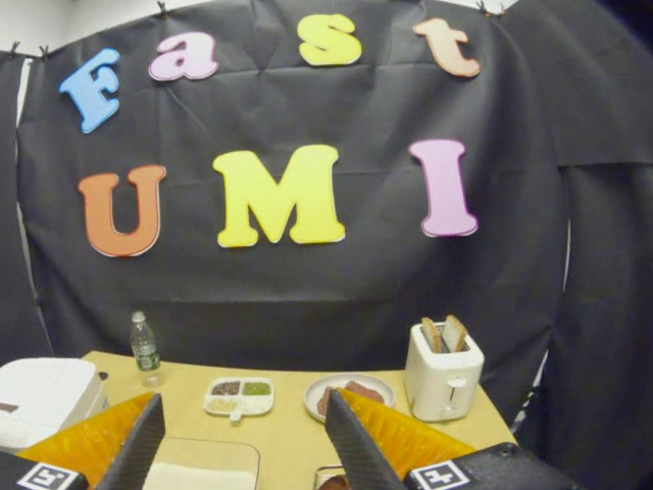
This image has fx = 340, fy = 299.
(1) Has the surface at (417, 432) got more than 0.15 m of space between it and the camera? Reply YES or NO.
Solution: NO.
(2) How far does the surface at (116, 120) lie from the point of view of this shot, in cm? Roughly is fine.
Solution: Approximately 83 cm.
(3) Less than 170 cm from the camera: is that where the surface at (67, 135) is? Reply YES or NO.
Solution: YES.
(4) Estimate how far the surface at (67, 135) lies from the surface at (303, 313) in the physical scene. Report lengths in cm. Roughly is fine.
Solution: Just about 102 cm.
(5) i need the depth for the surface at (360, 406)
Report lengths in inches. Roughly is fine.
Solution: Approximately 5 in.
